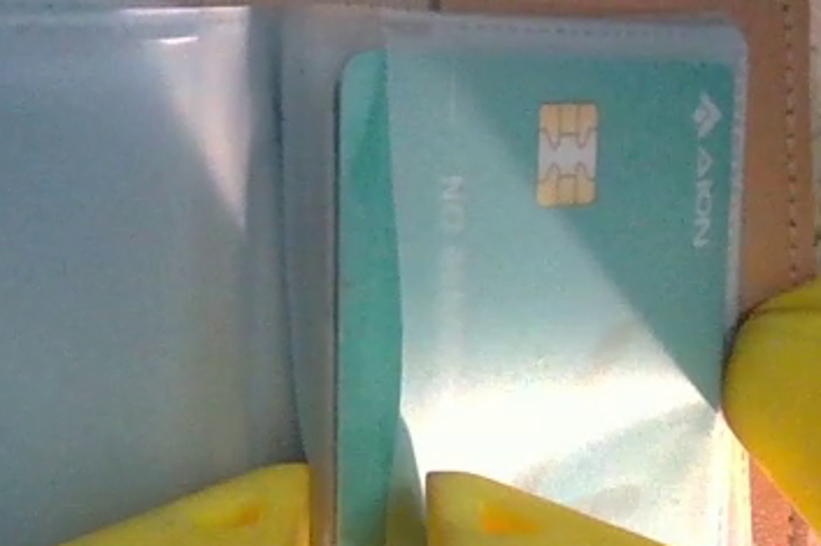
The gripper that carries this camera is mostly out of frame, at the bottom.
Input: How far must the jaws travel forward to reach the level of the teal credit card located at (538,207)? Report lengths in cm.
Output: Looking down the gripper's axis, the fingertips are behind the teal credit card located at (538,207) by 2.2 cm.
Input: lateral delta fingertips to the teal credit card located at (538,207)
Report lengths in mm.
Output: The lateral move that lines the hand up with the teal credit card located at (538,207) is 19 mm right.
